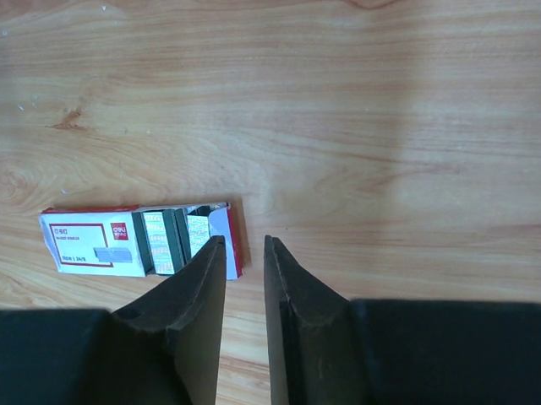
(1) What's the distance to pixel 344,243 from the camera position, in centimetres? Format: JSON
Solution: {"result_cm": 17.0}
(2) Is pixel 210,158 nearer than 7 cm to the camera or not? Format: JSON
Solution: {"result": false}
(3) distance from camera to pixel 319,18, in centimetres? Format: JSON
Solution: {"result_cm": 14.5}
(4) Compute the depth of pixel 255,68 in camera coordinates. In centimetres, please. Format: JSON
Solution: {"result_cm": 15.8}
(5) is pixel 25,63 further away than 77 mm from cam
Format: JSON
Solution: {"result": true}
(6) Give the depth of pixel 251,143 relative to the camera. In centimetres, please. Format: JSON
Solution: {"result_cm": 16.8}
